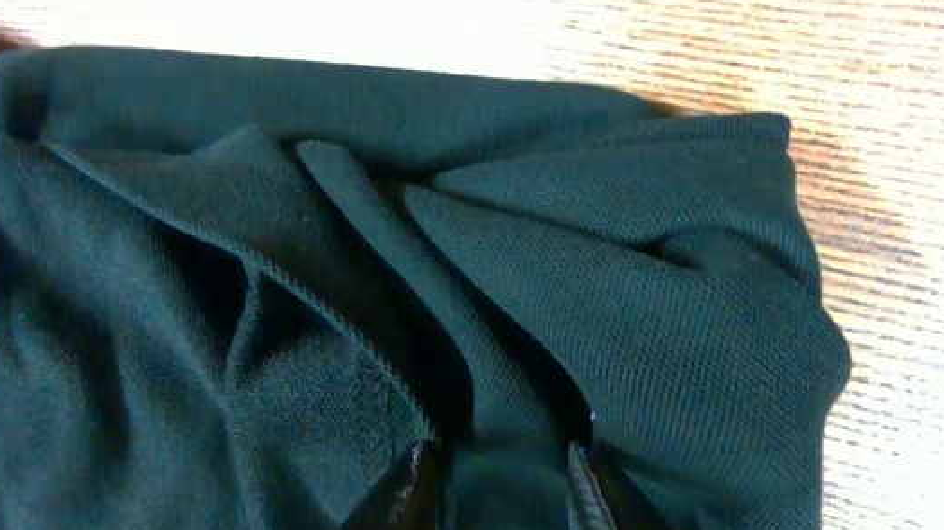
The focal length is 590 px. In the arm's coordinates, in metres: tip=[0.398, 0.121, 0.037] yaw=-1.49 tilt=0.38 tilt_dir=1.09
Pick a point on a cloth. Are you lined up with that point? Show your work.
Cloth: pixel (308, 265)
Spot straight below the gripper: (525, 451)
Error right in the picture ~ -0.041 m
Error up in the picture ~ 0.029 m
Picture right, in the arm's axes = (cos(yaw), sin(yaw)) = (cos(-1.49), sin(-1.49)) = (0.081, -0.997)
Picture up, in the arm's axes = (-sin(yaw), cos(yaw)) = (0.997, 0.081)
Move = error right * picture right + error up * picture up = -0.041 * (0.081, -0.997) + 0.029 * (0.997, 0.081) = (0.026, 0.043) m
Target = tip + move = (0.398, 0.121) + (0.026, 0.043) = (0.424, 0.164) m
Distance to move = sqrt(0.026**2 + 0.043**2) = 0.050 m
Lined up (within 0.02 m)? 0.050 >= 0.02, so no
